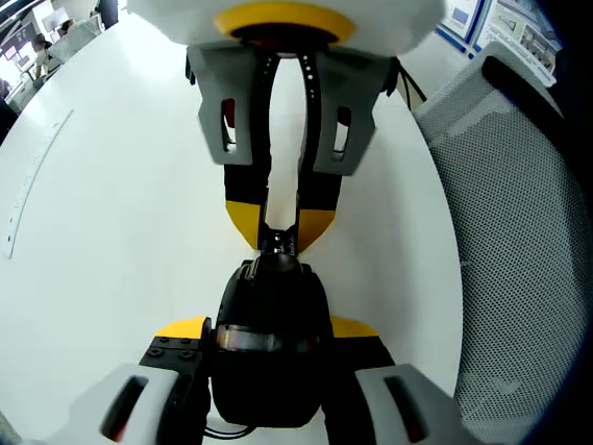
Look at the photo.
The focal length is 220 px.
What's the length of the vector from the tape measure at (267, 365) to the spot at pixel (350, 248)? They're about 4.8 in apart.
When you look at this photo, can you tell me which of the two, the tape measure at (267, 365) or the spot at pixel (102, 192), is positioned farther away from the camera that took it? The spot at pixel (102, 192), I'd say.
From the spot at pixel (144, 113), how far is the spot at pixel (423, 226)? 13.5 in or so.
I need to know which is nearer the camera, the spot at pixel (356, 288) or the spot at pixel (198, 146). The spot at pixel (356, 288) is the nearer one.
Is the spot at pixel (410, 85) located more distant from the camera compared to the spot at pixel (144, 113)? yes
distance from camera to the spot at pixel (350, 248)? Looks like 6.6 in.
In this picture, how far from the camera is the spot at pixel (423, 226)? 7.3 in, roughly.
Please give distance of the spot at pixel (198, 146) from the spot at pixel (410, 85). About 89.8 in apart.
